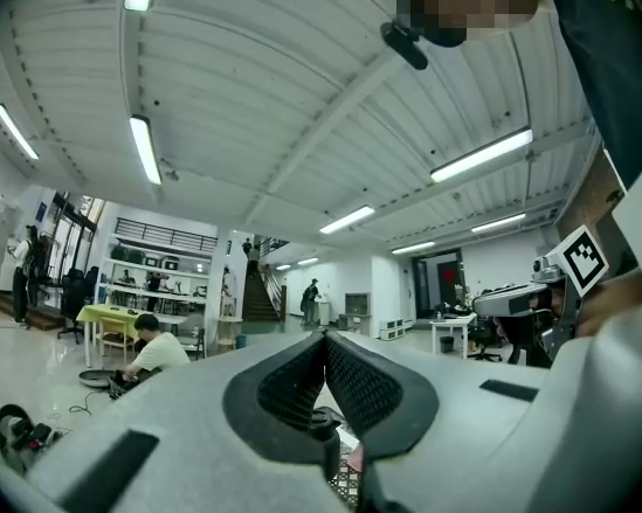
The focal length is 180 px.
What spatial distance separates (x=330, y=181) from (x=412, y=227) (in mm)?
2729

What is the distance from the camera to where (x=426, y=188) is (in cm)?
255.4

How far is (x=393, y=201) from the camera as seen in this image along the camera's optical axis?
304.8 centimetres

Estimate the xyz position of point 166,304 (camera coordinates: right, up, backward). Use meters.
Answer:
(-4.420, -1.444, -4.085)

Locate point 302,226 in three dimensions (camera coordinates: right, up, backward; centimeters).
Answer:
(-45.5, 74.2, -425.7)

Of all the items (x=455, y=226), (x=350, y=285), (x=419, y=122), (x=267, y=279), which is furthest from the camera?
(x=267, y=279)

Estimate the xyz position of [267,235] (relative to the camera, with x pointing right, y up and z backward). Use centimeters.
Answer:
(-127.8, 49.5, -408.5)

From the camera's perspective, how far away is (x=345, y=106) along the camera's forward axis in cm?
119.5

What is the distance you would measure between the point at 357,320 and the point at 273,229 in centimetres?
319.6

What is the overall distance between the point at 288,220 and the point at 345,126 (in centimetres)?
257.6

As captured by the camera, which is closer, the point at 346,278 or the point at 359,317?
the point at 359,317

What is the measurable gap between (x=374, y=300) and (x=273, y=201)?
11.644ft

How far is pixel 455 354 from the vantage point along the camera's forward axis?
2640 millimetres

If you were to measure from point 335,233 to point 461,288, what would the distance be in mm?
3309

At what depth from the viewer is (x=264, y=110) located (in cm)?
137.9

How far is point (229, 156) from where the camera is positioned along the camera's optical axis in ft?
6.44

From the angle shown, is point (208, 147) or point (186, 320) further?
point (186, 320)

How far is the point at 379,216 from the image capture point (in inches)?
129.55

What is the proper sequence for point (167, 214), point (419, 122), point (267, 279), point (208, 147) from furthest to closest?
1. point (267, 279)
2. point (167, 214)
3. point (208, 147)
4. point (419, 122)

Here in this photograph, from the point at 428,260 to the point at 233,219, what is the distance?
6.25 meters

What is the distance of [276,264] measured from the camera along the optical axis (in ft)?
20.42

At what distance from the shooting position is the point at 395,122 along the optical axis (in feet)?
4.83

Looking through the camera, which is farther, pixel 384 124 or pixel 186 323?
pixel 186 323
